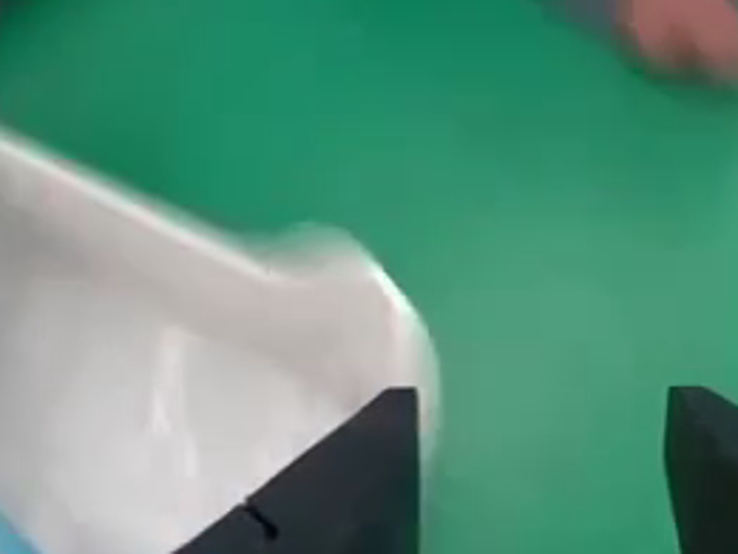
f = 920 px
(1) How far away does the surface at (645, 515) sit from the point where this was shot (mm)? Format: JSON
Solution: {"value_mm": 213}
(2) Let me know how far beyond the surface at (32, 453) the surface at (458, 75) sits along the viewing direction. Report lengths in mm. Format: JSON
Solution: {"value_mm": 39}
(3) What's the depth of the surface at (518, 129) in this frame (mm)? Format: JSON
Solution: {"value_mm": 255}
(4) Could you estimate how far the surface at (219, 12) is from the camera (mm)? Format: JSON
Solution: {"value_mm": 275}
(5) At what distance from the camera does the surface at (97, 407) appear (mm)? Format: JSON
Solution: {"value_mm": 227}
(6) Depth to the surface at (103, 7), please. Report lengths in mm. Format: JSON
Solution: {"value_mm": 277}
